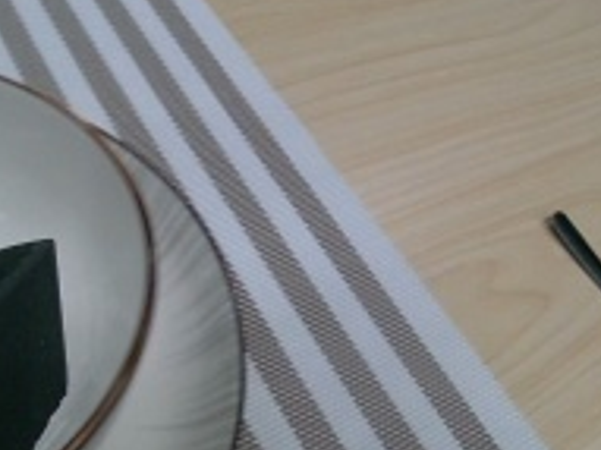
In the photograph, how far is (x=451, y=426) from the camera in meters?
0.217

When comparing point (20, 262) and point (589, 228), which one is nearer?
point (20, 262)

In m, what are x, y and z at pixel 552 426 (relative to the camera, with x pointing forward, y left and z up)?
(0.226, -0.083, -0.066)

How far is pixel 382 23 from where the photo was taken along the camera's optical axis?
341mm

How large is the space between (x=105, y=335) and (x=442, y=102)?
0.216 meters

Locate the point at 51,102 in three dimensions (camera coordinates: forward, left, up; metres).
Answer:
(0.161, 0.059, 0.029)

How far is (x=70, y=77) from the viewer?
272 millimetres

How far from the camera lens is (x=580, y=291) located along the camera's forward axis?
265mm

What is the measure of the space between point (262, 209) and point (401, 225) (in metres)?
0.054

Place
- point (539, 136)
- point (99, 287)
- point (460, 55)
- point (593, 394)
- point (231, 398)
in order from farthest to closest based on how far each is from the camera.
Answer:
point (460, 55) > point (539, 136) > point (593, 394) > point (231, 398) > point (99, 287)

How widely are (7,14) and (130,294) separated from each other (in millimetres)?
197

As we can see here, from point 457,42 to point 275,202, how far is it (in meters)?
0.151

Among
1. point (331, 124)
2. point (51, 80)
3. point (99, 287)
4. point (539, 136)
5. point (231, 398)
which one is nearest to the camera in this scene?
point (99, 287)

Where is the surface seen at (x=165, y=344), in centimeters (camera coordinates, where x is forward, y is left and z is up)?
(19.8, 4.0, -3.5)

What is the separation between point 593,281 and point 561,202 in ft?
0.127

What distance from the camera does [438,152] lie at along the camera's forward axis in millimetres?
294

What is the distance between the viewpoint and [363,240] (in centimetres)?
25.5

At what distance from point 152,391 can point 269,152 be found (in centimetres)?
11.4

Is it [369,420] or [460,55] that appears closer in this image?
[369,420]

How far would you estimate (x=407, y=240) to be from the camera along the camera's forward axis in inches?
10.23

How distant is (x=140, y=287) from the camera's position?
0.462 feet

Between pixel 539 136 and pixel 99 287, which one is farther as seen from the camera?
pixel 539 136

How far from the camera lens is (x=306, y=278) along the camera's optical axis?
0.239 meters
